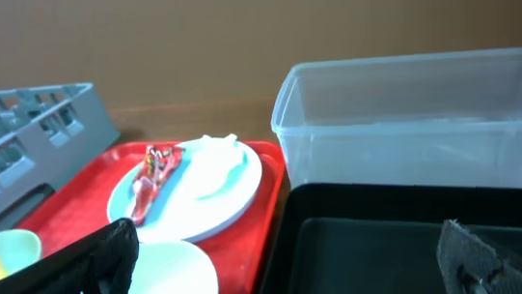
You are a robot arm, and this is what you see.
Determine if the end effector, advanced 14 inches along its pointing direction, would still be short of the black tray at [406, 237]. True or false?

false

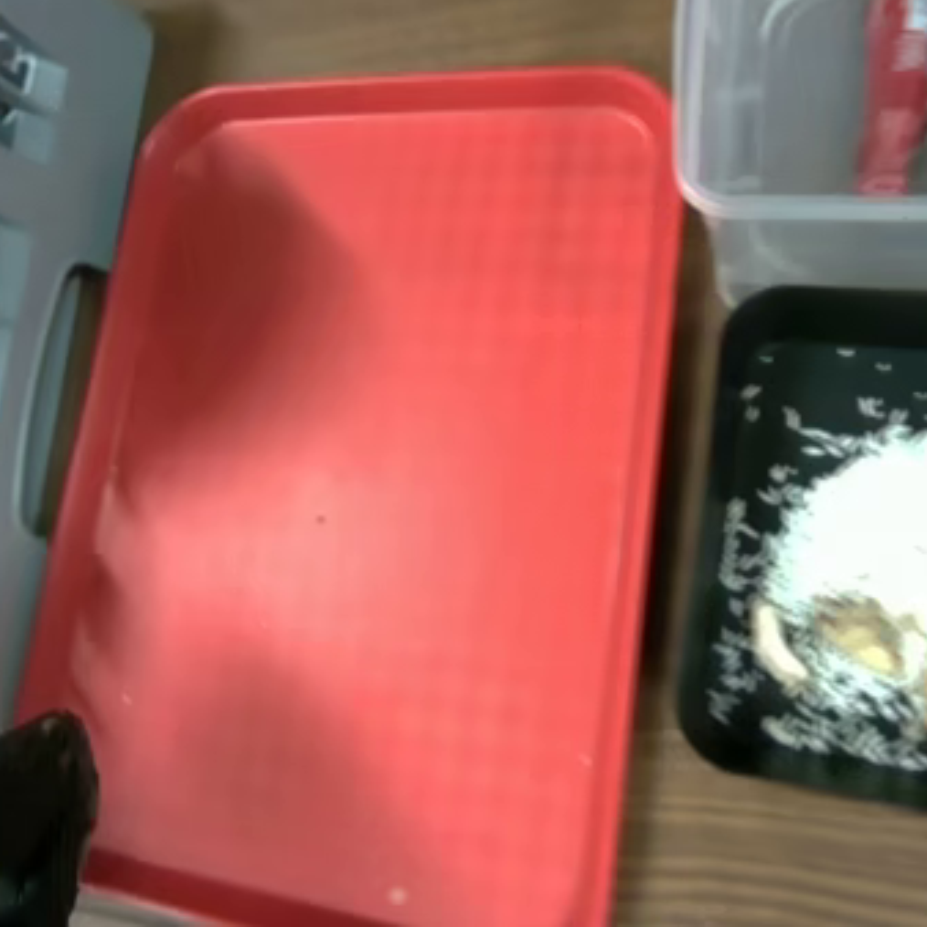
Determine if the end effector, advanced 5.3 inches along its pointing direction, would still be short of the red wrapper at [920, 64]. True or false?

true

